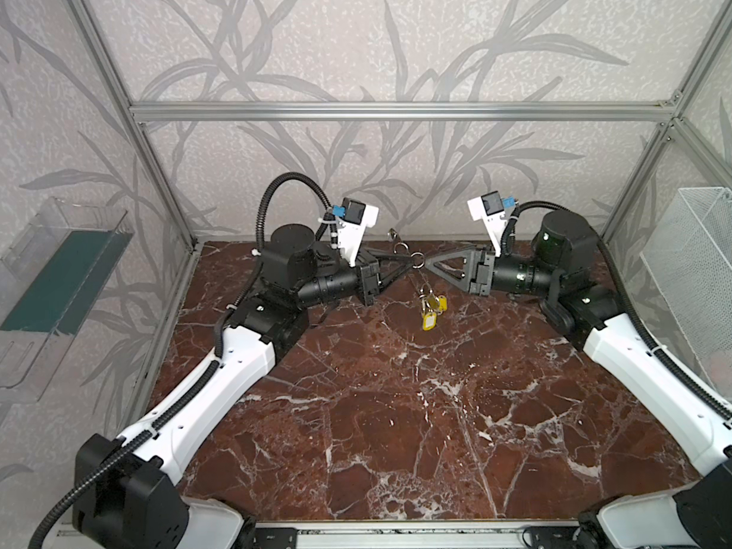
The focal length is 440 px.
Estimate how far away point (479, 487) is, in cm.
82.3
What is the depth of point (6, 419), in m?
0.677
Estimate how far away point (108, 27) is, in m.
0.848
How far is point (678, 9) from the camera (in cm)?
83.8
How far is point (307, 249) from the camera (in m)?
0.556
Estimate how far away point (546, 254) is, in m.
0.582
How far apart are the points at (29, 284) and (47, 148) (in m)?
0.243
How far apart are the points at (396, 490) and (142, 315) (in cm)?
71.8
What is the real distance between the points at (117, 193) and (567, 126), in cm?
103.7
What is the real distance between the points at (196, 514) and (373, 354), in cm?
53.4
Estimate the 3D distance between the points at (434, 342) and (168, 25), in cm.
85.6
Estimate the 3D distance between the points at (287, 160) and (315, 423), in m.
0.627
